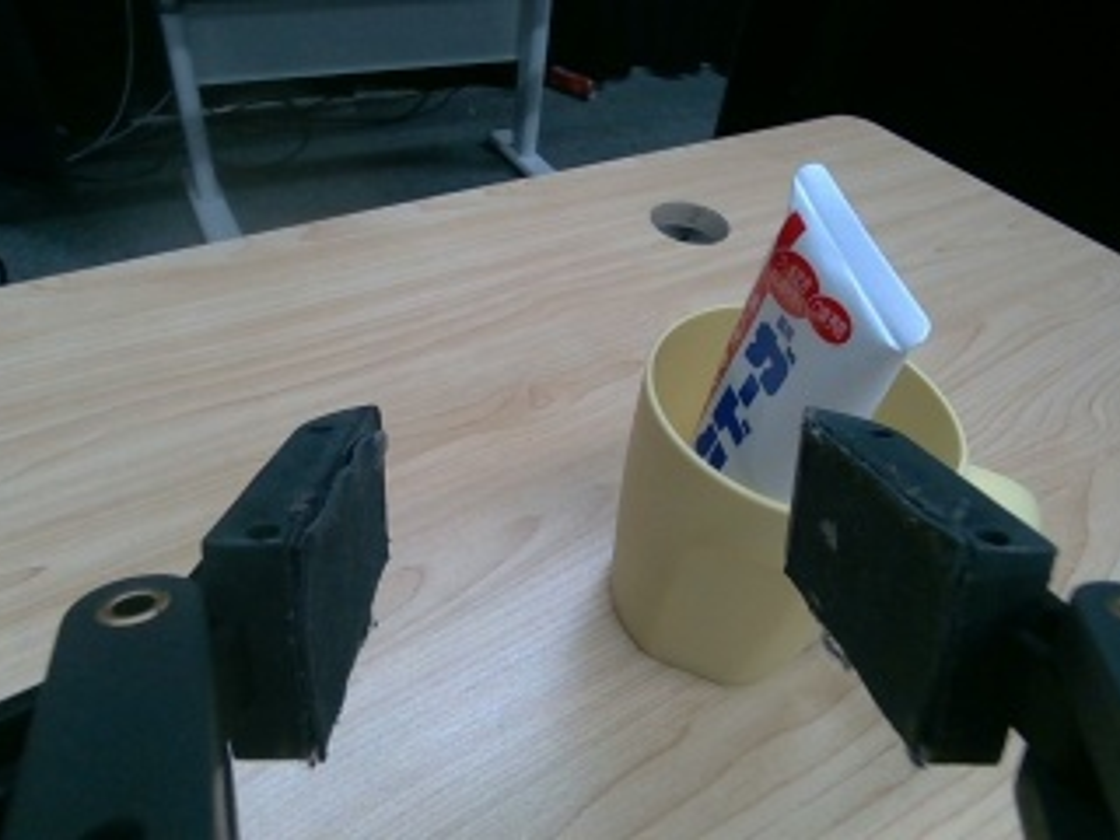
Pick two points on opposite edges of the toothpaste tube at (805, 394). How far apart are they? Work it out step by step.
True size: about 6.2 cm
Opposite edges: (766, 491), (870, 235)
Size in the image = sqrt((870 - 766)^2 + (491 - 235)^2) = 276 px
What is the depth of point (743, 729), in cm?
24.5
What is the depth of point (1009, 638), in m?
0.069
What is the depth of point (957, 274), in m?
0.456
